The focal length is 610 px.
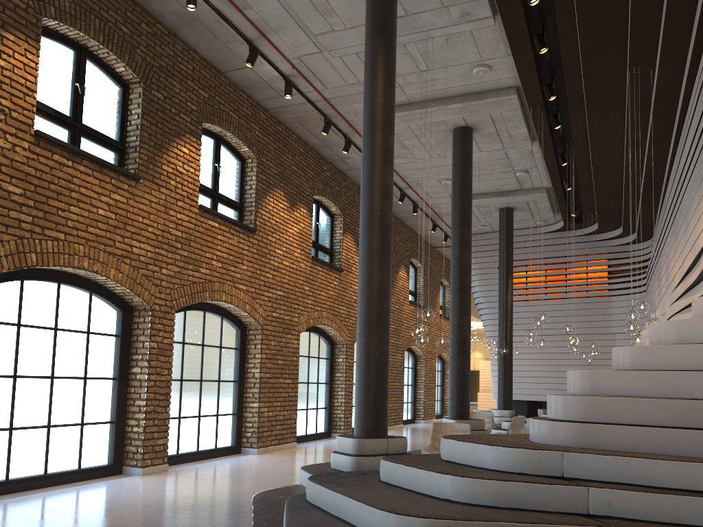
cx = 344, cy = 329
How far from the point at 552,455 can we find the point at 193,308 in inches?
267

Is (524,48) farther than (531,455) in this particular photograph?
Yes

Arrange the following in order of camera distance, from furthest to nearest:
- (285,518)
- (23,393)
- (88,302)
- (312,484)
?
(88,302)
(23,393)
(312,484)
(285,518)

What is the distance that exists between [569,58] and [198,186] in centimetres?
565

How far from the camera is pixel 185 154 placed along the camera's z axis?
8806mm

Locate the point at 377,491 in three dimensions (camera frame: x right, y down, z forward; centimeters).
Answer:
(23, 113, 419)

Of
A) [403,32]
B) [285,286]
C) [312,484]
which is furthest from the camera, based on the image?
[285,286]

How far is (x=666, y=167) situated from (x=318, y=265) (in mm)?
6850

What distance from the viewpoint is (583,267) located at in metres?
19.1

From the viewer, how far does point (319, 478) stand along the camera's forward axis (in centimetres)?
471

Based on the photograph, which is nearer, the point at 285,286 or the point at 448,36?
the point at 448,36

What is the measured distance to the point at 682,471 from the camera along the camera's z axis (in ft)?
11.5

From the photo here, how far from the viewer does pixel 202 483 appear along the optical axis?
24.5 ft

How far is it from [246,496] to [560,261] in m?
14.1

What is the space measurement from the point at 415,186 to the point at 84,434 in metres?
10.1

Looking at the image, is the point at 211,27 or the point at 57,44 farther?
the point at 211,27

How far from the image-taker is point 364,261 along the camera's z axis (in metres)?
6.75

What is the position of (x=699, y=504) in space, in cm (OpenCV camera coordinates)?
(197, 97, 337)

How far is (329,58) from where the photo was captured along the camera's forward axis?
911 cm

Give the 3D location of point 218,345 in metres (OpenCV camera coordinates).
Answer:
(-2.10, 0.28, 10.12)

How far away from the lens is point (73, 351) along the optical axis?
290 inches

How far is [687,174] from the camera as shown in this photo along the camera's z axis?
7.72m

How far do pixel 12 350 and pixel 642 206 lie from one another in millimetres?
12786
